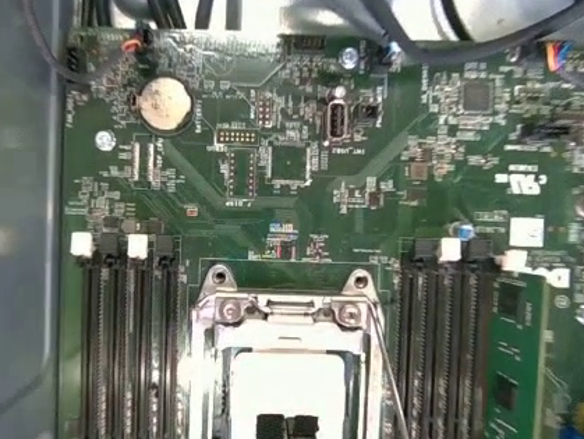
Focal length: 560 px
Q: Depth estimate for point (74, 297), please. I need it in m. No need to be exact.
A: approximately 0.21m
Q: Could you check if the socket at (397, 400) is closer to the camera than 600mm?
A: yes
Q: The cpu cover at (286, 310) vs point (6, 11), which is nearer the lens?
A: point (6, 11)
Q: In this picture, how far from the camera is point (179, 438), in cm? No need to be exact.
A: approximately 22cm
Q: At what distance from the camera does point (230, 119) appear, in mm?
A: approximately 217mm
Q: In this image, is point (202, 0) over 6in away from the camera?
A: yes
